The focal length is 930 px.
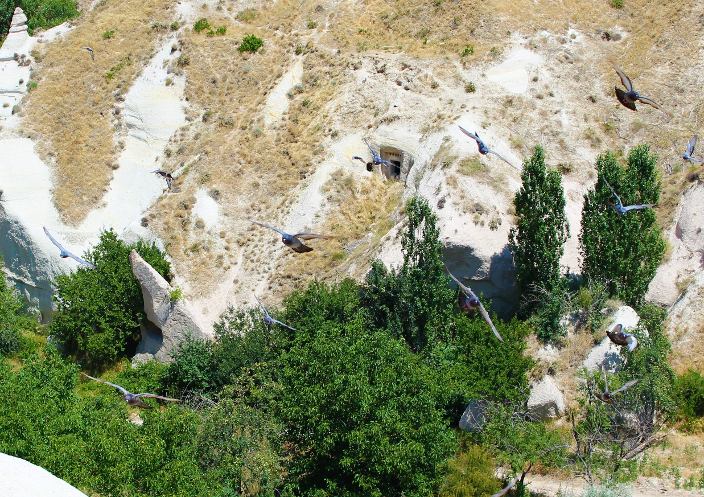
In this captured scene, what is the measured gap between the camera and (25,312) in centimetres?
3330

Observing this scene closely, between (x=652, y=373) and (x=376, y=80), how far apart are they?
47.2ft

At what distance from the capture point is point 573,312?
26.5m

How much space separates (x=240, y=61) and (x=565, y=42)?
1222cm

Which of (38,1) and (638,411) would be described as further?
(38,1)

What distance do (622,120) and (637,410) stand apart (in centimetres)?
1134

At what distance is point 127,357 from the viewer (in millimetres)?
31117

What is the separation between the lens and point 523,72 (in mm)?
32134

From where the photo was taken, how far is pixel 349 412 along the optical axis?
2141cm

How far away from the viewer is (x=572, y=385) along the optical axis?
25.6m

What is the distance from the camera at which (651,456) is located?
23674mm

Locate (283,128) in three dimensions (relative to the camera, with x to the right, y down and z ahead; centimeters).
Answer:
(-246, -429, 3308)

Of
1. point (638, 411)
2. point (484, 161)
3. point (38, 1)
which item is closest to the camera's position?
point (638, 411)

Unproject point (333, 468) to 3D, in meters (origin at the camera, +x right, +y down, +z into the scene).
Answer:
(-0.45, 5.17, 21.81)

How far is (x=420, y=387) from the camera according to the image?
22.1 m

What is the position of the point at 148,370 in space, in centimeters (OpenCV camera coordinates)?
(-628, 376, 2837)

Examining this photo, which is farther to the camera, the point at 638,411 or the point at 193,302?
the point at 193,302

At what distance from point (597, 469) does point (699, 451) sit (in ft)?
9.32

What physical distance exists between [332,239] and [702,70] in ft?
45.4

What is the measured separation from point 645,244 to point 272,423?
1141cm

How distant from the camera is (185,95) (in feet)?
115

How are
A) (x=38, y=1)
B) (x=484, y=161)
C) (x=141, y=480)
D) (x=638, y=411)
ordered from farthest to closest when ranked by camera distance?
(x=38, y=1) → (x=484, y=161) → (x=638, y=411) → (x=141, y=480)

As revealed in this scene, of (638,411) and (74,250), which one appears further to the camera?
(74,250)
